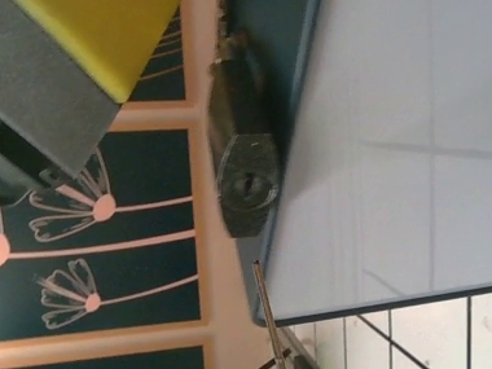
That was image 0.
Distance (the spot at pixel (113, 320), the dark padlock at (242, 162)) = 0.755 meters
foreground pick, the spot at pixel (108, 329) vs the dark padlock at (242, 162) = the dark padlock at (242, 162)
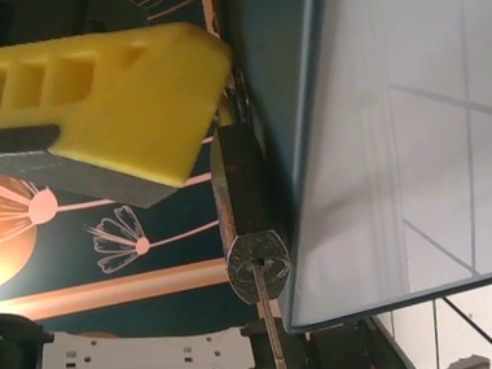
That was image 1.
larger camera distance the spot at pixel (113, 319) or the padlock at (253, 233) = the spot at pixel (113, 319)
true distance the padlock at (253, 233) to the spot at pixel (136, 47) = 0.045 meters
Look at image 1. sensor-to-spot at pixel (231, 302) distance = 0.867 meters
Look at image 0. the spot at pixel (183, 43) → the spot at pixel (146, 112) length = 0.115 meters
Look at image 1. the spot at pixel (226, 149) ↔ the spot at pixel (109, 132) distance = 0.025 meters
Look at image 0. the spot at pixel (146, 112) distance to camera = 0.784 meters
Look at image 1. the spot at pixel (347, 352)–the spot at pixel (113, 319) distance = 0.472 meters
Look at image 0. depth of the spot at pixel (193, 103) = 0.792 meters
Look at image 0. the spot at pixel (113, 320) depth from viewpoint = 0.801 meters
